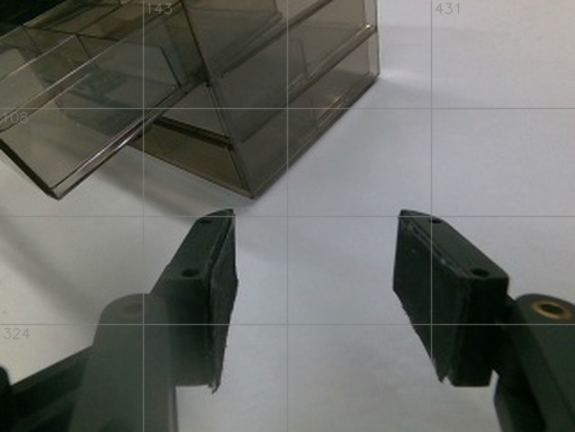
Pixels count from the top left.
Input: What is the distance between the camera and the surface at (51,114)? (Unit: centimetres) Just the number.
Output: 12.0
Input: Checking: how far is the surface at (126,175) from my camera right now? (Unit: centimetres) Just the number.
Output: 25.2
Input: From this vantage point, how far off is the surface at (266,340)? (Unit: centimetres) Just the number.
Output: 15.2
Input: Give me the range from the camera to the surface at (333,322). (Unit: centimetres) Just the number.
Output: 15.1
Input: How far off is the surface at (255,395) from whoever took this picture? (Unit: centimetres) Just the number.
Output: 13.8
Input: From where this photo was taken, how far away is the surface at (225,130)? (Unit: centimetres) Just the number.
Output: 17.8
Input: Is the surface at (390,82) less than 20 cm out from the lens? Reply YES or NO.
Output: NO
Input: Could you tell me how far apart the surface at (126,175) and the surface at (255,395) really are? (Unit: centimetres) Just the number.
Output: 17.3
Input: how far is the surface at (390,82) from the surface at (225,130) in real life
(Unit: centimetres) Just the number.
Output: 13.4
